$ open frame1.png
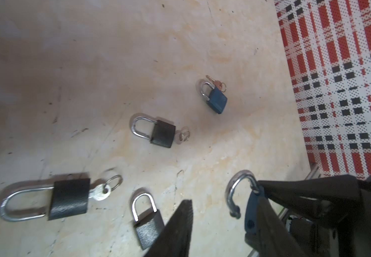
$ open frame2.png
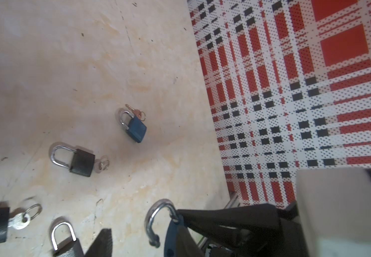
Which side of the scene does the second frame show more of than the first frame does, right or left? right
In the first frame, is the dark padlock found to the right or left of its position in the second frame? right
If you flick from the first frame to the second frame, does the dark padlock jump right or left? left
